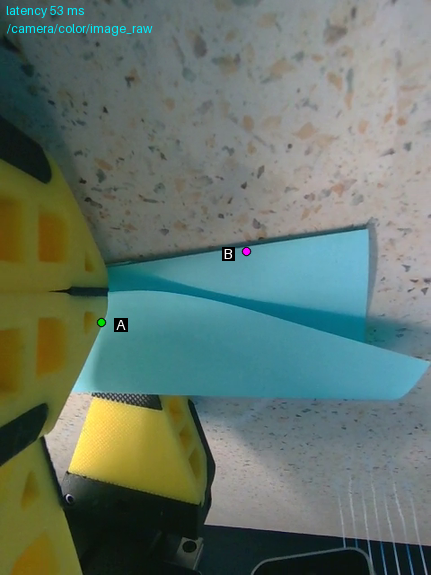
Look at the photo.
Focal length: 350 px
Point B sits 0.086 meters from the camera.
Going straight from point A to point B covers 0.039 meters.
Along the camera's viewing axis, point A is 0.084 meters out.
